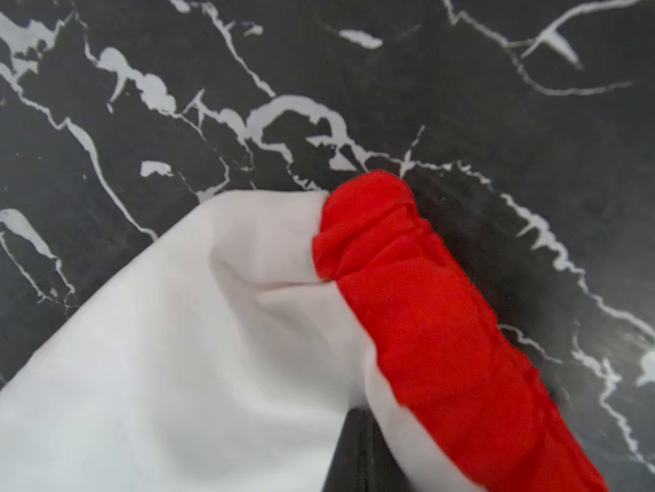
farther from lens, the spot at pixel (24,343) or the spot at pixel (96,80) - The spot at pixel (24,343)
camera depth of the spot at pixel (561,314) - 7.2 cm
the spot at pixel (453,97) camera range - 7.1 cm
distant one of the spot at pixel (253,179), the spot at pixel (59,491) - The spot at pixel (59,491)
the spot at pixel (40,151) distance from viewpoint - 12.0 cm
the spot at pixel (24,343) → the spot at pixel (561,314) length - 17.6 cm
